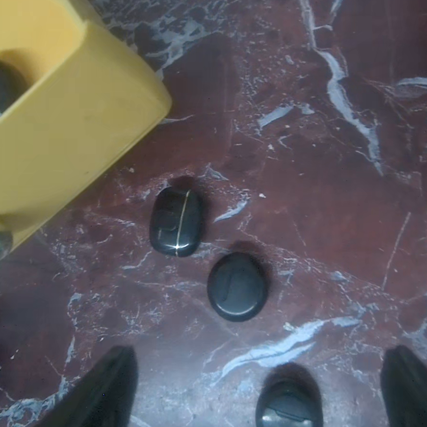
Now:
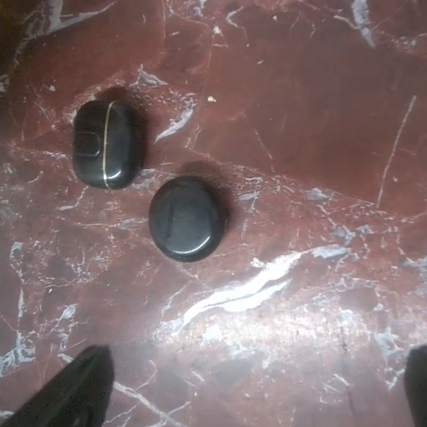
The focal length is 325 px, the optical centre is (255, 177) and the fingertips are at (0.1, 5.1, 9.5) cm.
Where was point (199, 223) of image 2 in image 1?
[250, 291]
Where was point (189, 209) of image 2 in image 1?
[244, 279]
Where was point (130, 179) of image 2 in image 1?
[193, 250]
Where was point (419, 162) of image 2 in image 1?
[412, 260]
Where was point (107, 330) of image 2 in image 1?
[151, 378]
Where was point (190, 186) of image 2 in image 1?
[243, 260]
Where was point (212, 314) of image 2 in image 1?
[247, 368]
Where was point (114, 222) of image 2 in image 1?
[170, 283]
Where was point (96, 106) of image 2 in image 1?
[175, 191]
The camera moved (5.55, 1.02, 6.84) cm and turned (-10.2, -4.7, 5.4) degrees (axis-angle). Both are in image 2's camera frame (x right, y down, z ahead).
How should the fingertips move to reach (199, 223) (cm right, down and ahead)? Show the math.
Same point in image 1: (250, 291)
Lens distortion: small
With the camera's turn undone = (250, 291) rotated by (10.2, 4.7, -5.4) degrees = (284, 228)
Parallax in x = 284 − 199 = 85 px
Pixels from centre = 284 − 255 = 29 px
Depth = (focal length × move right − pixels from centre × move ahead) / parallax = (325 × 5.55 − 29 × 6.84) / 85 = (1803.75 − 198.36) / 85 = 1605.39 / 85 = 18.9 cm
Right of the camera ≈ -3.3 cm
Down from the camera ≈ 2.5 cm
From the fingertips = (right, down, depth) − fingertips = (-3.3, 2.5, 18.9) − (0.1, 5.1, 9.5) = (-3.4, -2.6, 9.4) cm
Would closing now pinch that exact spot? no
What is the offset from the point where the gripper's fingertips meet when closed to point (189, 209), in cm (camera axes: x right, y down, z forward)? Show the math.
Same point in image 1: (244, 279)
Lens distortion: small
With the camera's turn undone = (244, 279) rotated by (10.2, 4.7, -5.4) degrees = (277, 218)
Parallax in x = 277 − 189 = 88 px
Pixels from centre = 277 − 255 = 22 px
Depth = (focal length × move right − pixels from centre × move ahead) / parallax = (325 × 5.55 − 22 × 6.84) / 88 = (1803.75 − 150.48) / 88 = 1653.27 / 88 = 18.8 cm
Right of the camera ≈ -3.8 cm
Down from the camera ≈ 1.7 cm
From the fingertips = (right, down, depth) − fingertips = (-3.8, 1.7, 18.8) − (0.1, 5.1, 9.5) = (-3.9, -3.4, 9.3) cm
Would closing now pinch that exact spot? no
